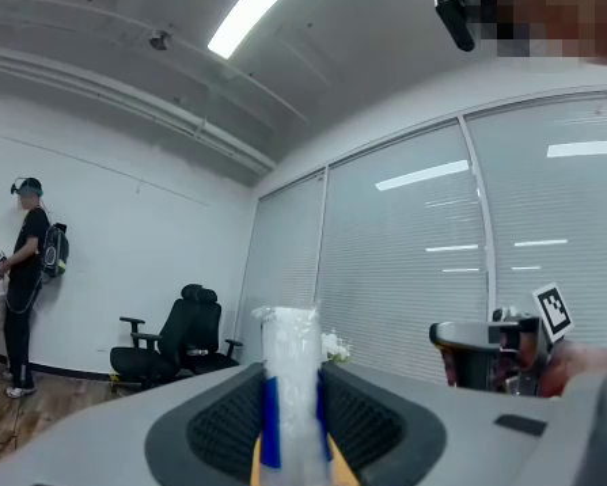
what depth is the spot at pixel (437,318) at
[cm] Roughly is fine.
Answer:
90
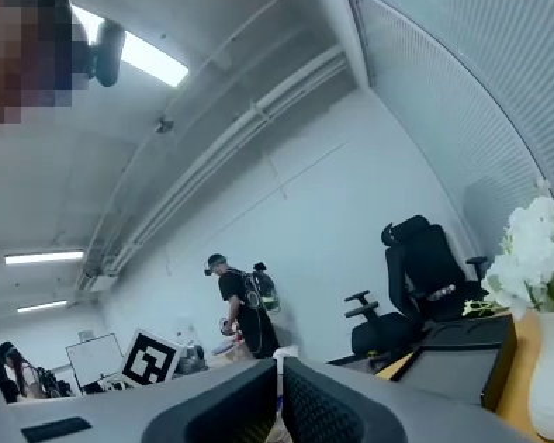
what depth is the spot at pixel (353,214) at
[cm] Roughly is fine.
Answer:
204
